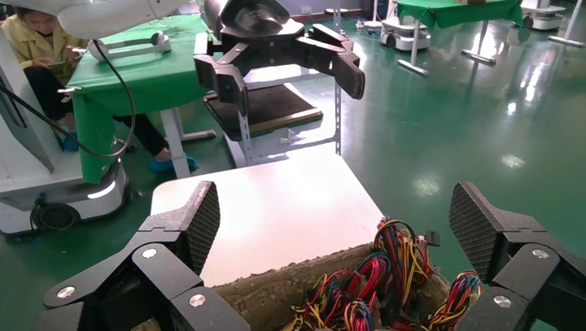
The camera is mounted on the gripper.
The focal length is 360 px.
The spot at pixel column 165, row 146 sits 2251 mm from the camera.
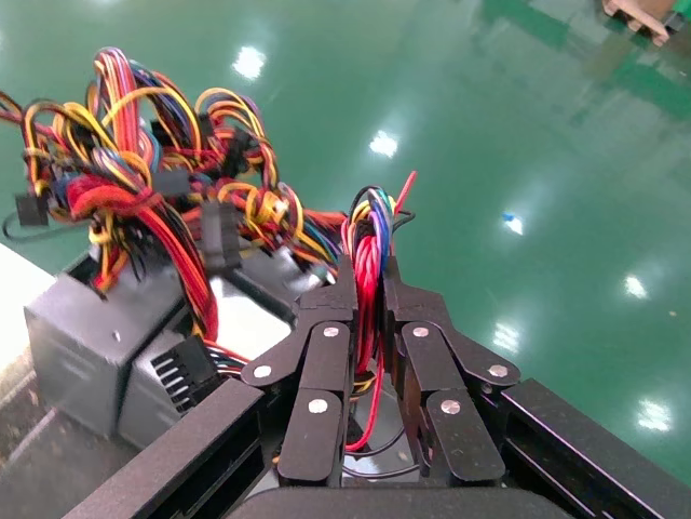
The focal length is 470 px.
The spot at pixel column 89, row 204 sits 211 mm from the camera.
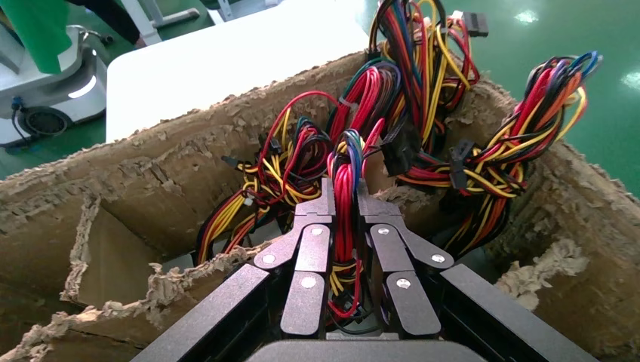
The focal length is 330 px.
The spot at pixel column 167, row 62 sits 757 mm from the camera.
